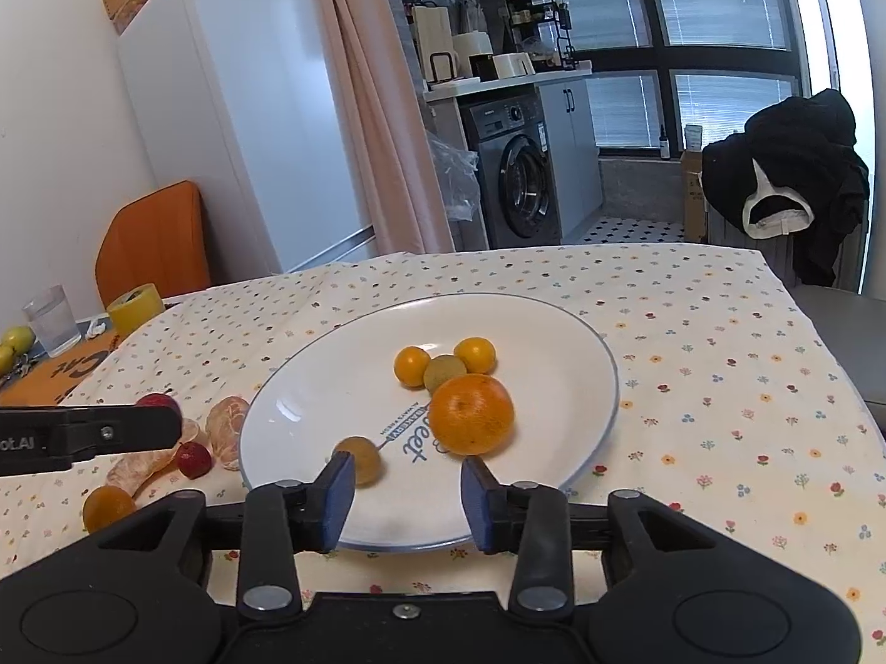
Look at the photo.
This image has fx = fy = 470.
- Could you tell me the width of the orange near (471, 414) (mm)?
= 43
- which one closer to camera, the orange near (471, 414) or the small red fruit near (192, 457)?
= orange
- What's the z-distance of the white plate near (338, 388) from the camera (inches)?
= 12.2
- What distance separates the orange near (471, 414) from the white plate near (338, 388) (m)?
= 0.115
